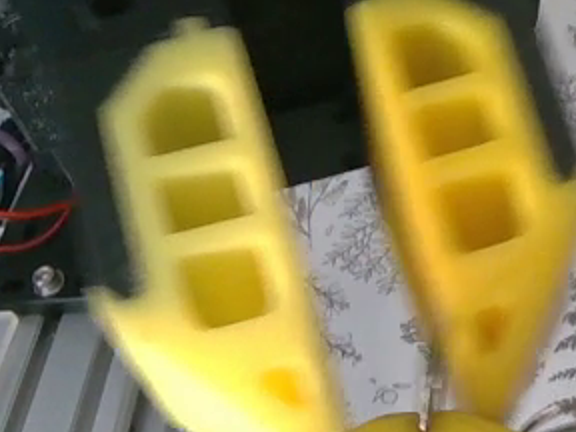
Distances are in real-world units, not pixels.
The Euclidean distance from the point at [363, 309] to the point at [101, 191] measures 9.5in.
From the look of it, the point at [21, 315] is 14.9in from the camera.
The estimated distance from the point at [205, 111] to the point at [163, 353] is 1.4in.
